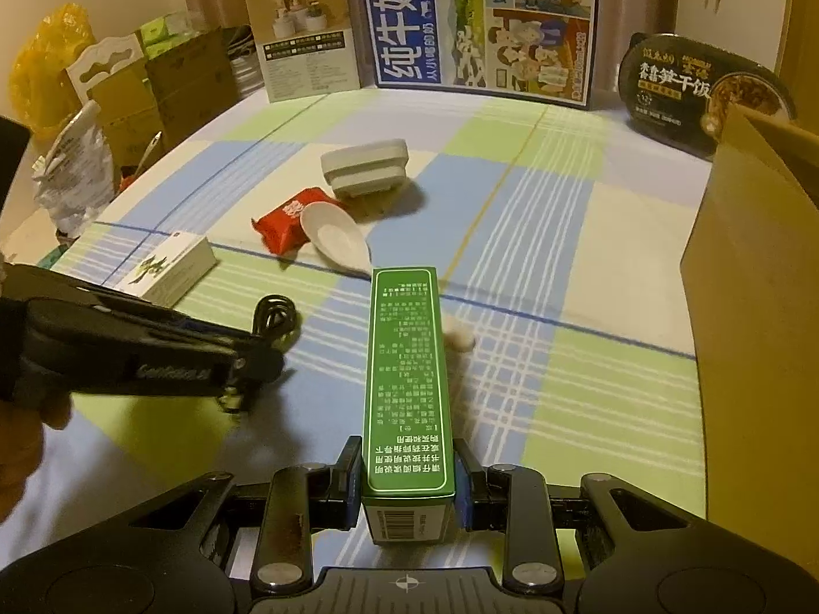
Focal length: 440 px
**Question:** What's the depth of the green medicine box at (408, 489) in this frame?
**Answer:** Depth: 11.9 centimeters.

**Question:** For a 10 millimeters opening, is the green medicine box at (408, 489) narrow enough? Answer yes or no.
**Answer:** no

